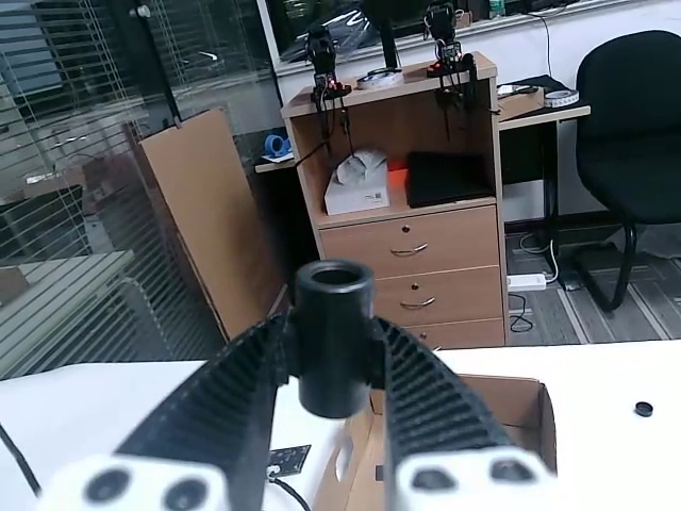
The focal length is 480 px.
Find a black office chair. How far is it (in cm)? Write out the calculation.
Pixel: (633, 118)
Endpoints: (628, 35), (628, 280)
Apparent size = 280 − 35 = 245 px
Actual size ≈ 107.4 cm
Distance from the camera = focal length × actual size ÷ apparent size = 480 × 107.4 ÷ 245 = 210.4 cm
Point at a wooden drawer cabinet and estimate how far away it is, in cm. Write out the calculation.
Pixel: (410, 245)
Endpoints: (326, 256), (496, 234)
Apparent size = √((496 − 326)² + (256 − 234)²) = 171 px
Actual size ≈ 56.3 cm
Distance from the camera = focal length × actual size ÷ apparent size = 480 × 56.3 ÷ 171 = 158.0 cm
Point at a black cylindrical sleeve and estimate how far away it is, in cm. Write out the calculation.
Pixel: (335, 367)
Endpoints: (332, 261), (332, 417)
Apparent size = 417 − 261 = 156 px
Actual size ≈ 4.5 cm
Distance from the camera = focal length × actual size ÷ apparent size = 480 × 4.5 ÷ 156 = 13.8 cm
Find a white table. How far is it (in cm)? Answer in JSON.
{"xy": [97, 409], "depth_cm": 69.5}
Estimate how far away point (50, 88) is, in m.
0.989
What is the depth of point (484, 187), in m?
1.509
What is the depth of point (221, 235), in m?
1.535
